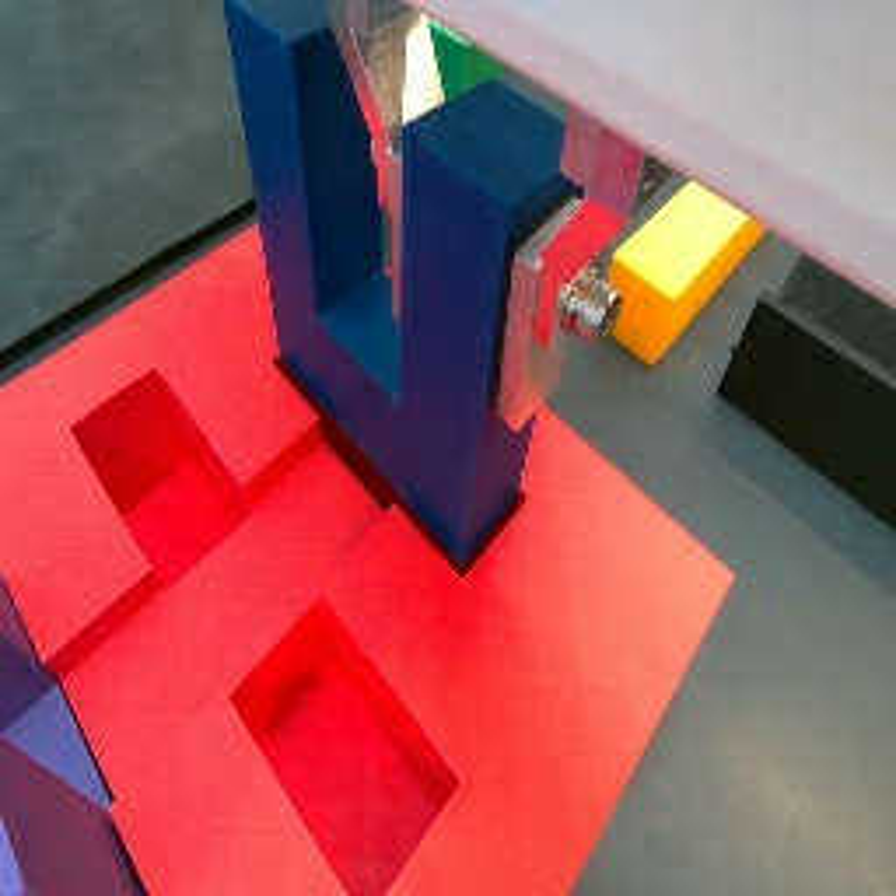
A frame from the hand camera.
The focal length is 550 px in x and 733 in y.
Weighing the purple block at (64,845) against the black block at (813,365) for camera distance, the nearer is the purple block.
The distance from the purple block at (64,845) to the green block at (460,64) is 10.7 in.
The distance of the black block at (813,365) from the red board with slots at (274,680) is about 9.9 in.
